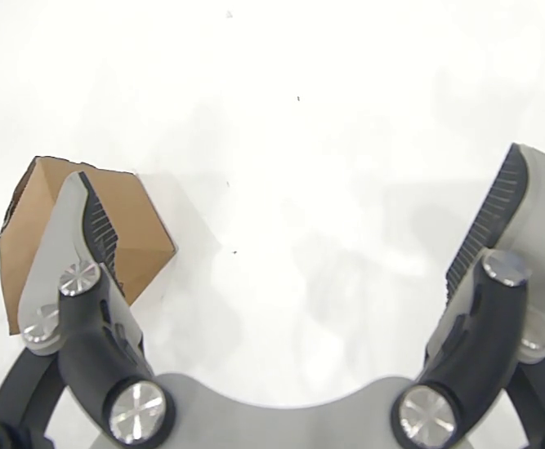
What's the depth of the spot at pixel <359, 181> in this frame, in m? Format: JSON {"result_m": 0.228}
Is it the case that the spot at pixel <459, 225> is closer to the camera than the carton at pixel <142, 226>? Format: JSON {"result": true}
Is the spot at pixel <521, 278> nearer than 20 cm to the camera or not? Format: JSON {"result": true}
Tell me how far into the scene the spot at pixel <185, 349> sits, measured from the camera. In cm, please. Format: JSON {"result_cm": 28.2}
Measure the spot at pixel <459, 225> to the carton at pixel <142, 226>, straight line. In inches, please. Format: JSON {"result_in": 8.0}
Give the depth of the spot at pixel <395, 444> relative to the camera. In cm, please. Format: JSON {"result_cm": 5.9}
